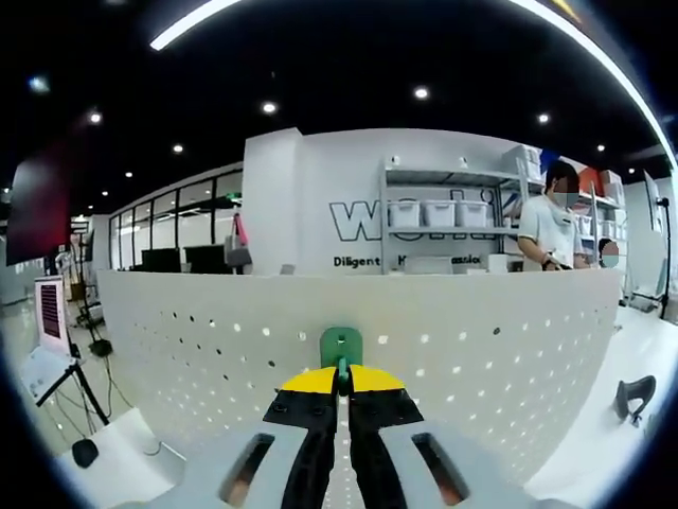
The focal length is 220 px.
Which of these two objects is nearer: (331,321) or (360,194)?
(331,321)

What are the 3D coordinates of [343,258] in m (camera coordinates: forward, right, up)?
(2.578, 0.015, 0.044)

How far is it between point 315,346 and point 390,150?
106.95 inches

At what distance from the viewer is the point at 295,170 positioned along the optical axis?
7.844 feet

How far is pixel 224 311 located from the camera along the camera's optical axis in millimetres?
146

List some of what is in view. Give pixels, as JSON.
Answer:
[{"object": "person", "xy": [551, 228]}]

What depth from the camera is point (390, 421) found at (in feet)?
0.197

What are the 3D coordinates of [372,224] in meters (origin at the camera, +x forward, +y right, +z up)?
(2.503, 0.339, 0.429)

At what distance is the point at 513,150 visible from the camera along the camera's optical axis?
1.784 meters

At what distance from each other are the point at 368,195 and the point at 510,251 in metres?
1.890

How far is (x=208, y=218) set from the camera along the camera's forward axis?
334.8 cm

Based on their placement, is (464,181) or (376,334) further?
(464,181)

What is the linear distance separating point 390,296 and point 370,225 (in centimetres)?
243.8

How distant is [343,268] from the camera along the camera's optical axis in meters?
2.588

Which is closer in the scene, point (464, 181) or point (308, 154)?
point (464, 181)

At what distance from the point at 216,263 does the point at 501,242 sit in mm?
3938

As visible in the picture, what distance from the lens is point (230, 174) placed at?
3.219m

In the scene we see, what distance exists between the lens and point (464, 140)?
2.243 m
